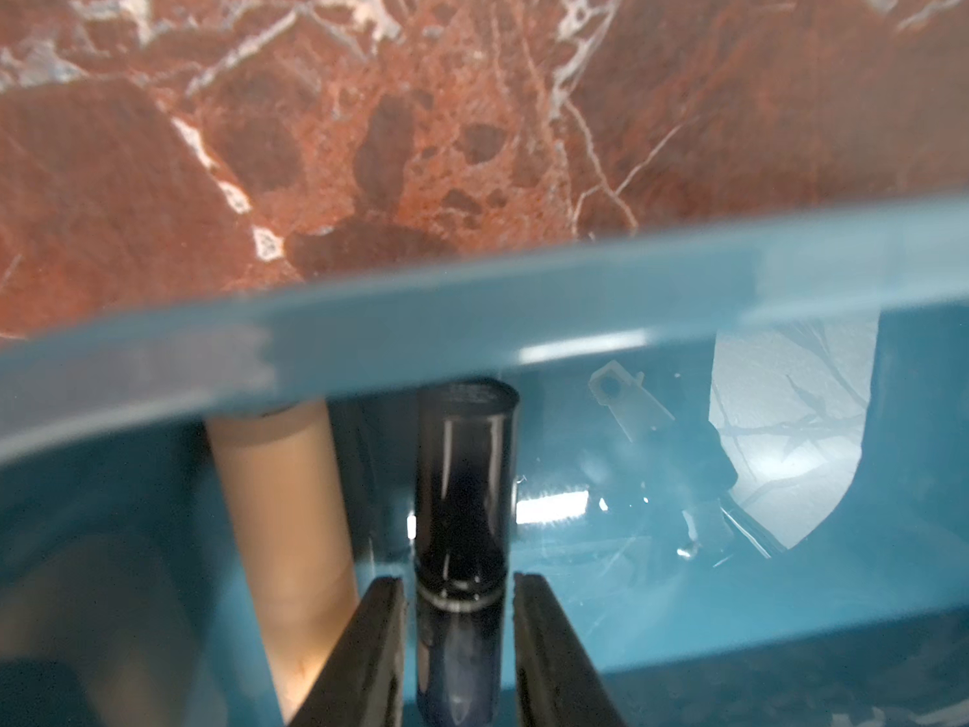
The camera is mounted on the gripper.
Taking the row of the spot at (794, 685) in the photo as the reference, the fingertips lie above it.
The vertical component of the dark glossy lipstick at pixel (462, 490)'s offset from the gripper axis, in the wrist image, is 3.1 centimetres up.
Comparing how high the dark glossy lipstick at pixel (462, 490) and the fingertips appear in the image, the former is higher.
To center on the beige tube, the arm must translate left.
